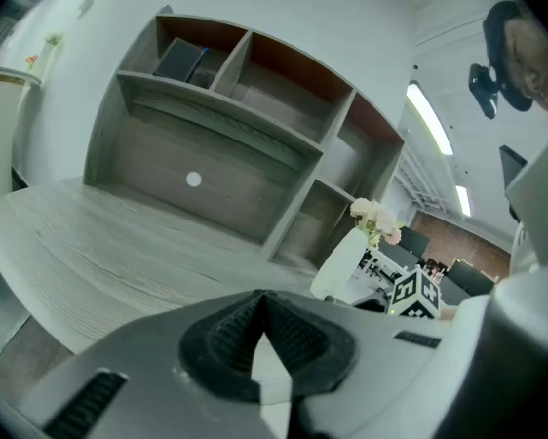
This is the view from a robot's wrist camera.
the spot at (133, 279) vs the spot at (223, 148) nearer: the spot at (133, 279)
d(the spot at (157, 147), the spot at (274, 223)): 0.460 metres
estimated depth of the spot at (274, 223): 0.471 metres
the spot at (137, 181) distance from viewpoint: 0.378 metres
